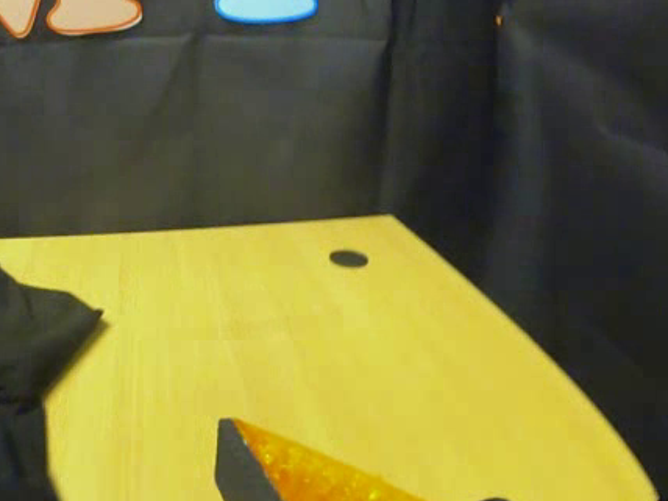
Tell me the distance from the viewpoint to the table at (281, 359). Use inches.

~18.0 inches

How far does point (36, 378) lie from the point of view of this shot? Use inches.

~13.5 inches

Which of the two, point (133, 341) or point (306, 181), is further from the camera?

point (306, 181)

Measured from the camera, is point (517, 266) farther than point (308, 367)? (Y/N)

Y

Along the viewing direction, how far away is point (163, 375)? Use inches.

~16.0 inches

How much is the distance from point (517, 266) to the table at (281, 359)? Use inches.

~27.3 inches

